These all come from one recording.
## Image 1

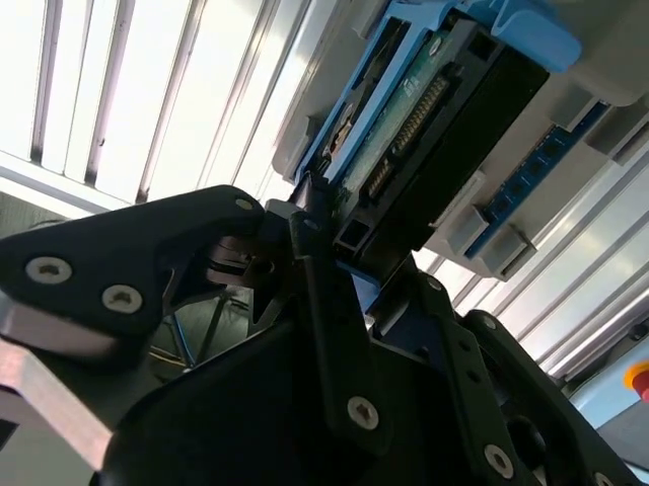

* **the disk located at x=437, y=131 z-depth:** 9.7 centimetres
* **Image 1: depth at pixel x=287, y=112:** 27.8 centimetres
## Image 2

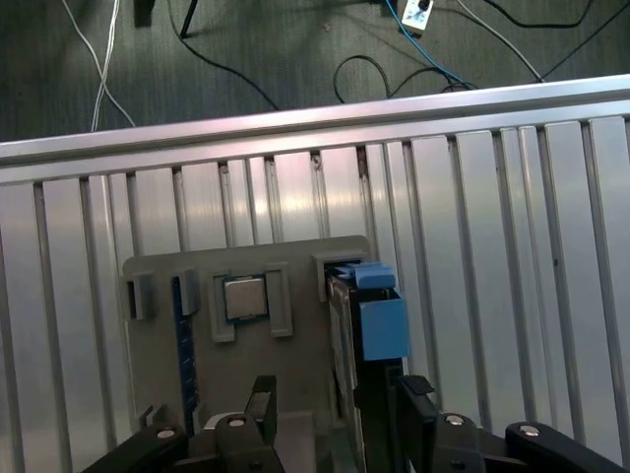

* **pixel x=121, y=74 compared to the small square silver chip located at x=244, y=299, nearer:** the small square silver chip located at x=244, y=299
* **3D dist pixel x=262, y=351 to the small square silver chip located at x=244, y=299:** 4.7 centimetres
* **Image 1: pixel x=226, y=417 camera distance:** 6.2 centimetres
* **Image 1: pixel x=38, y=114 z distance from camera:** 28.3 centimetres
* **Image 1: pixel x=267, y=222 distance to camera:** 11.2 centimetres
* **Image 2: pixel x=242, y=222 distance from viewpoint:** 33.4 centimetres
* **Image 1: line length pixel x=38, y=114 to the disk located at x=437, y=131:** 30.3 centimetres
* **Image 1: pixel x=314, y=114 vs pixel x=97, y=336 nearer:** pixel x=97, y=336
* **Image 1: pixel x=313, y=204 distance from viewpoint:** 13.2 centimetres
